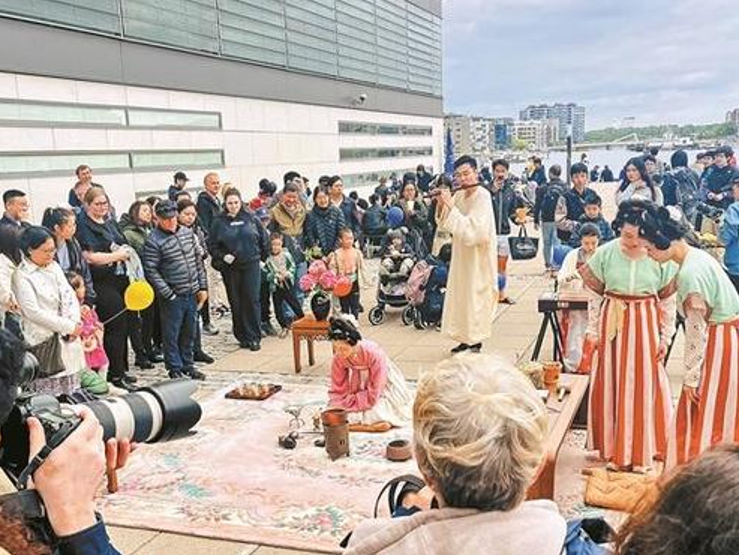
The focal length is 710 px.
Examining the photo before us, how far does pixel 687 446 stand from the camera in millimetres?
4168

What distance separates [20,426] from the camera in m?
1.50

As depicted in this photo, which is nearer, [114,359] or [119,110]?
[114,359]

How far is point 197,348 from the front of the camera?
7619mm

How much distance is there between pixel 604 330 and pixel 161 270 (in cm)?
422

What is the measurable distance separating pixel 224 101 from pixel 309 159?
14.5 ft

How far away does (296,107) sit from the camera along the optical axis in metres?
18.5

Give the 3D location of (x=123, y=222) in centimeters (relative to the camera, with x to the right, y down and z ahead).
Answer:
(-290, -64, 834)

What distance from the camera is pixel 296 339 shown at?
276 inches

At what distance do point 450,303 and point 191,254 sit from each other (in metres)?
2.60

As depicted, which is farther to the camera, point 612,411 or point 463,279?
point 463,279

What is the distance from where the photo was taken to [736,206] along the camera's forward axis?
6.56 m

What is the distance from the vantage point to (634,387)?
434 cm

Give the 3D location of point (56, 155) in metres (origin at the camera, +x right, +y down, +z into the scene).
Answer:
(-4.52, -1.76, 10.24)

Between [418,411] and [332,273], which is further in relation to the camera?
[332,273]

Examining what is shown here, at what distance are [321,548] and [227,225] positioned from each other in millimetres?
4893

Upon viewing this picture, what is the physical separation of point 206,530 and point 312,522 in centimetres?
60

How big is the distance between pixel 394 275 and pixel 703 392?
5.64 metres

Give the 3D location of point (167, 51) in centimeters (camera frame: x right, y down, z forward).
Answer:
(-372, -413, 1320)

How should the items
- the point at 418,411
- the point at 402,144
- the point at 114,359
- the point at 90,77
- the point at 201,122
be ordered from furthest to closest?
the point at 402,144 > the point at 201,122 > the point at 90,77 > the point at 114,359 > the point at 418,411

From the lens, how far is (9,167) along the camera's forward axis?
9.33 m

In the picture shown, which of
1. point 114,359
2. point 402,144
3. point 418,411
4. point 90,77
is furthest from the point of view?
point 402,144

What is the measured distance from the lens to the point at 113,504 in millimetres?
4319
